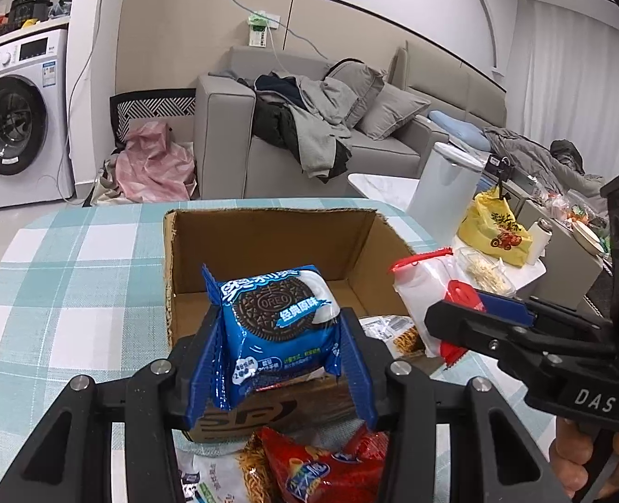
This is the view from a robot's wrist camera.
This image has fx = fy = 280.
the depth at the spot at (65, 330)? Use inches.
It's about 7.8 inches away.
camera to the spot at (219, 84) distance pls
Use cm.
Close to 120.2 centimetres.
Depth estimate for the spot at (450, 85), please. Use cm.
Somewhere near 227.5 centimetres.
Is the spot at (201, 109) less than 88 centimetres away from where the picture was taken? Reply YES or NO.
NO
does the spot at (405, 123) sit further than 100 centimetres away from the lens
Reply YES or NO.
YES
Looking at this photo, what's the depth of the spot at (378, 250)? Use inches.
Roughly 11.4 inches.
